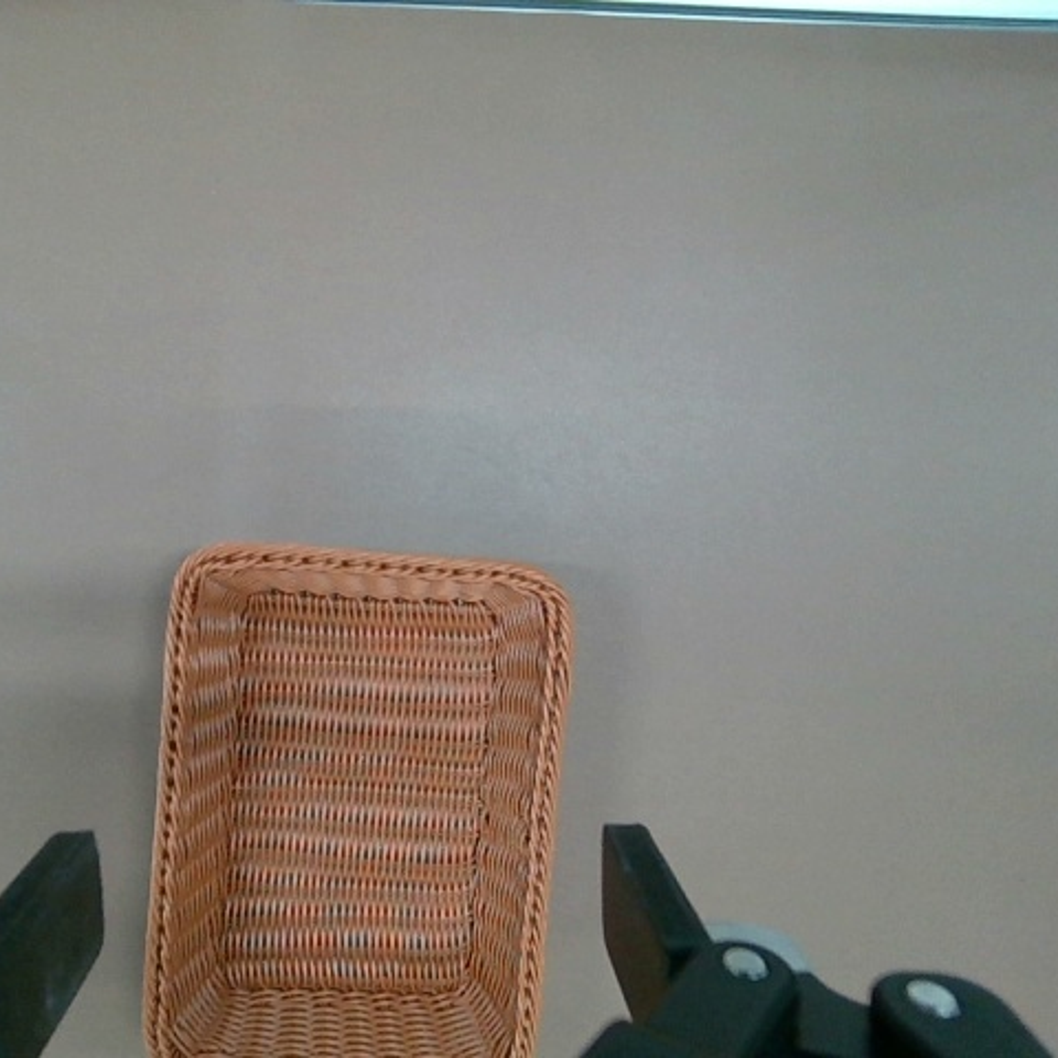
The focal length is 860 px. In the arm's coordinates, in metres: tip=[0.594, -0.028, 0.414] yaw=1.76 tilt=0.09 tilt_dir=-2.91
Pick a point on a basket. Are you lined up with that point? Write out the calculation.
Basket: pixel (366, 704)
Going straight down, the gripper lands at: (390, 608)
Error right in the image ≈ -0.017 m
Error up in the image ≈ -0.064 m
Image right, in the arm's axes = (cos(yaw), sin(yaw)) = (cos(1.76), sin(1.76)) = (-0.188, 0.982)
Image up, in the arm's axes = (-sin(yaw), cos(yaw)) = (-0.982, -0.188)
Move = error right × image right + error up × image up = -0.017 × (-0.188, 0.982) + (-0.064) × (-0.982, -0.188) = (0.066, -0.005) m
Target = tip + move = (0.594, -0.028) + (0.066, -0.005) = (0.660, -0.033) m
Length of the move = √(0.066² + (-0.005)²) = 0.066 m
Lined up (within 0.02 m)? 0.066 ≥ 0.02, so no
